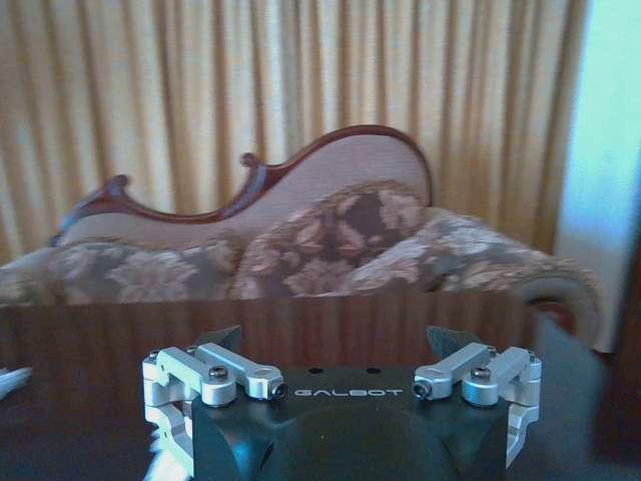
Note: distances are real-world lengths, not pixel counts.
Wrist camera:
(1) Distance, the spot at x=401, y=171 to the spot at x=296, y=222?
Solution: 0.51 m.
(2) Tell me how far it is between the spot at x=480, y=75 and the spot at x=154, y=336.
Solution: 2.32 m.
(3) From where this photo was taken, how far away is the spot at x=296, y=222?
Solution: 1.52 m.
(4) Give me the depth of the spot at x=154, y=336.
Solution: 0.48 m.
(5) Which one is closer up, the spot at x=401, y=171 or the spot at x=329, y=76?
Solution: The spot at x=401, y=171.
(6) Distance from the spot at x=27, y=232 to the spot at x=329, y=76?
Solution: 1.92 m.
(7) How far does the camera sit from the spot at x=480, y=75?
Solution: 2.20 m.
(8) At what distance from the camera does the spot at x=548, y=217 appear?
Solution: 2.42 m.
